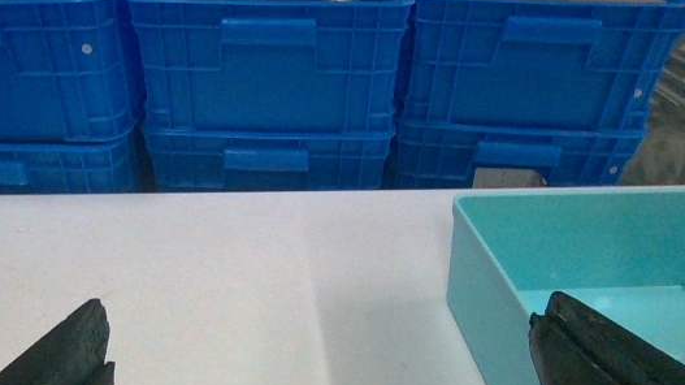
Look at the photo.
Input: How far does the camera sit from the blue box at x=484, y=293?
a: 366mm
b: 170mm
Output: a
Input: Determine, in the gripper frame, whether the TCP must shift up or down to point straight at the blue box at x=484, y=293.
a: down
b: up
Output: a
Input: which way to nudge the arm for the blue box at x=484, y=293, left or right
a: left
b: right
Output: b
